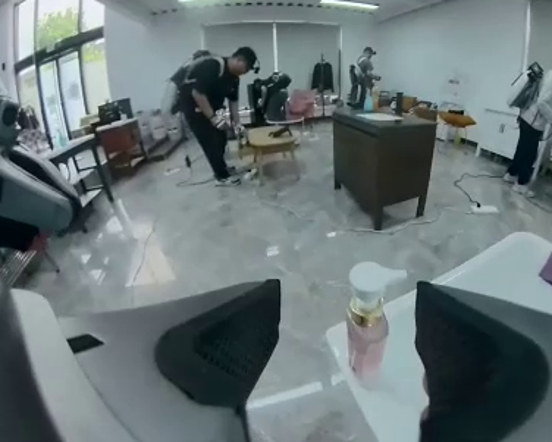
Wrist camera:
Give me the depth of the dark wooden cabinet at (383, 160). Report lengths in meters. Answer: 1.22 meters.
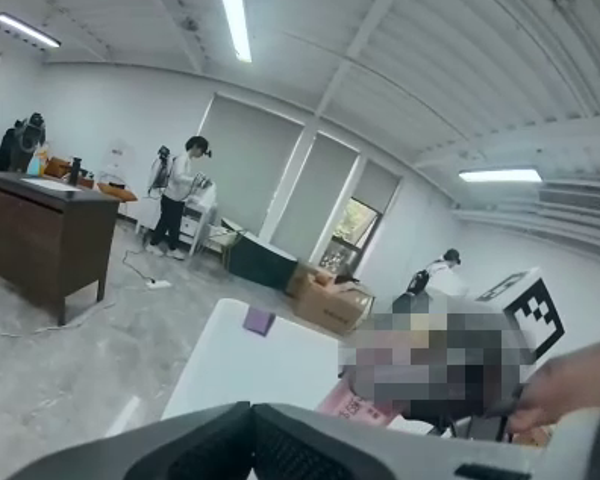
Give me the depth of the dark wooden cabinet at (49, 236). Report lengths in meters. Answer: 0.76 meters.
